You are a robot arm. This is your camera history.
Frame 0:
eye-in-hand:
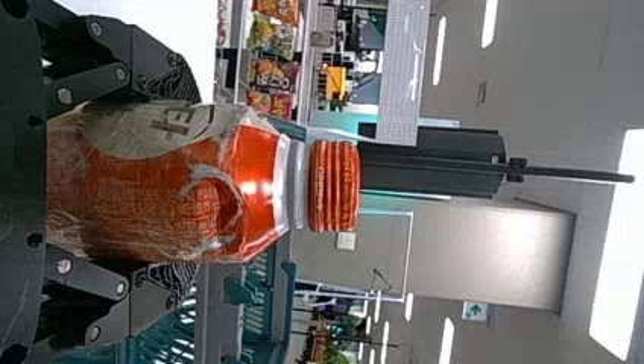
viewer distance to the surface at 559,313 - 2.3 meters
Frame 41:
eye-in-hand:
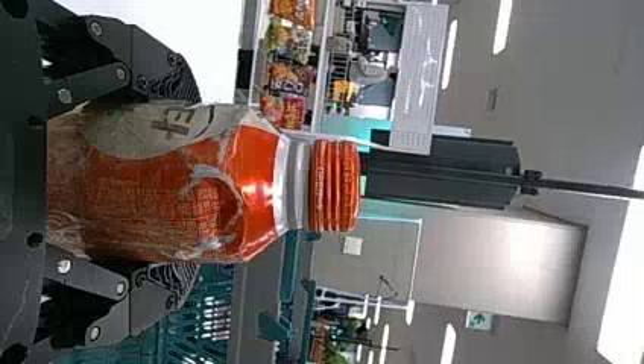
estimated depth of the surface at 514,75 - 3.6 meters
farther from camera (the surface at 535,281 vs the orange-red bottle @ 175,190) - the surface at 535,281
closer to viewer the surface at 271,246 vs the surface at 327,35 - the surface at 271,246
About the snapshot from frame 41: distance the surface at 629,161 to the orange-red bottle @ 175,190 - 2.7 meters
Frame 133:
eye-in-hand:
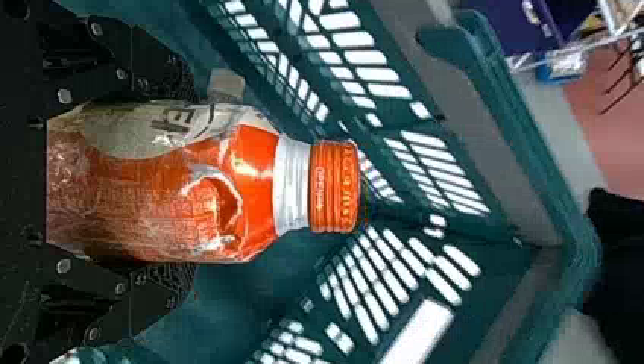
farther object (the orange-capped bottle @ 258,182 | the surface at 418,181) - the surface at 418,181
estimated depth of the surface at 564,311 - 0.2 meters
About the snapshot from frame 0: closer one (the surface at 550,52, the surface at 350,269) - the surface at 350,269
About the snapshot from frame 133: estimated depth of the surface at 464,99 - 0.2 meters
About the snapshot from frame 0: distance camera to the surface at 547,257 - 2.3 meters
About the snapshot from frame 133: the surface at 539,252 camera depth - 0.2 meters
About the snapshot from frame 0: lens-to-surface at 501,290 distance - 2.3 meters
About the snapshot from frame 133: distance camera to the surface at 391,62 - 0.2 meters
